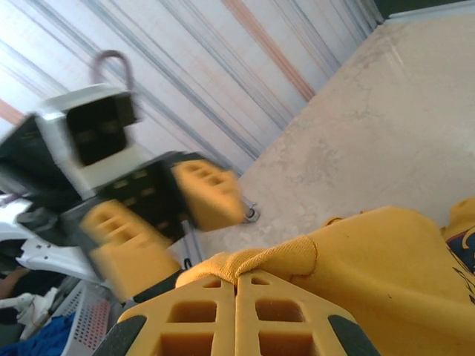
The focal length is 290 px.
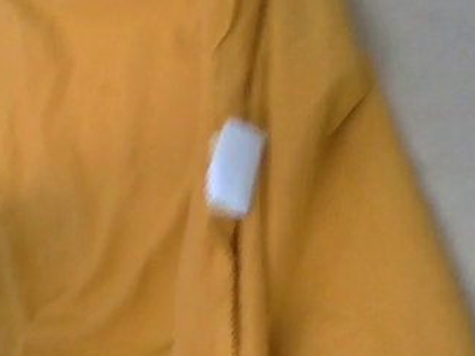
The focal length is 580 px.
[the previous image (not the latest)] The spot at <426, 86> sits 0.497 metres from the camera.
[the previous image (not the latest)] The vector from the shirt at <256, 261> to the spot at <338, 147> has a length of 0.524 metres.
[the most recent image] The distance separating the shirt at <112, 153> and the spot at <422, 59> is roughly 0.161 metres.
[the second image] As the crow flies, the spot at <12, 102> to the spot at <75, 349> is 0.170 metres.
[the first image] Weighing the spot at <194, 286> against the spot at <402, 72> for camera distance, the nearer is the spot at <194, 286>.
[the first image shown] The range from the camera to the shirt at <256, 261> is 0.087 metres.
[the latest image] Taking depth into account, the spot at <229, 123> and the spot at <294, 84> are 0.029 metres apart.
